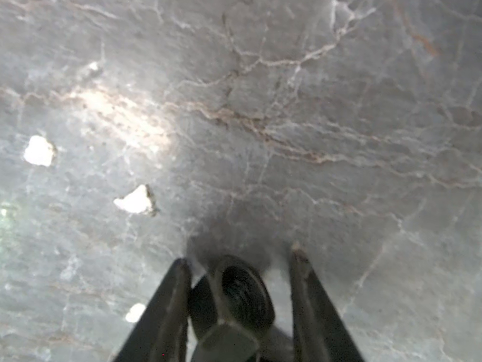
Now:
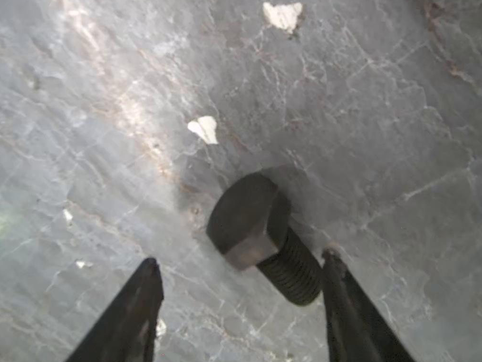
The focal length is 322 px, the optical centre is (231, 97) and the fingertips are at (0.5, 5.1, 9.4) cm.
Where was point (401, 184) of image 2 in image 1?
[346, 276]
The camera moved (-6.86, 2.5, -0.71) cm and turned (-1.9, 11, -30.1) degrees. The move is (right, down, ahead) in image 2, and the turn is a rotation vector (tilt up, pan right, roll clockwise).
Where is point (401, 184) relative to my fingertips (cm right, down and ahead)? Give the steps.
Match in image 1: (346, 276)
Lens distortion: small
With the camera's turn undone = (346, 276) rotated by (1.9, -11, 30.1) degrees = (185, 276)
Disparity in x = 185 - 401 = -216 px
Pixels from centre = 185 - 231 = -46 px
Depth = (focal length * move right - pixels from centre * move ahead) / disparity = (322 * (-6.86) - (-46) * (-0.71)) / (-216) = (-2208.92 - 32.66) / (-216) = -2241.58 / (-216) = 10.4 cm
Right of the camera ~ 5.5 cm
Down from the camera ~ 2.6 cm
From the fingertips = (right, down, depth) - fingertips = (5.5, 2.6, 10.4) - (0.5, 5.1, 9.4) = (5.0, -2.5, 1.0) cm
Is that point where the fingertips would close? no
